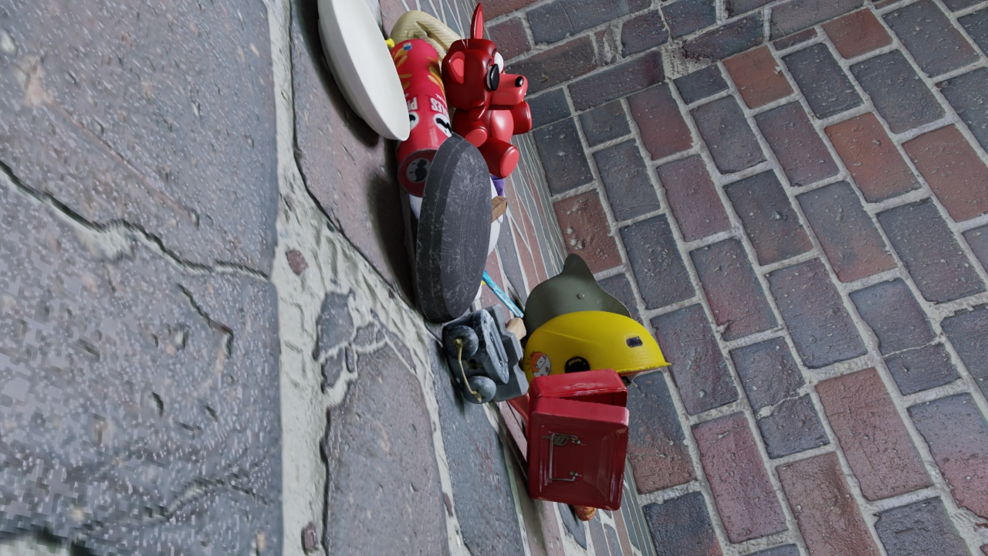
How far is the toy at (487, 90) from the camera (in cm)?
99.3
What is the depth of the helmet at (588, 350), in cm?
114.2
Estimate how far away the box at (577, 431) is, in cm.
93.5
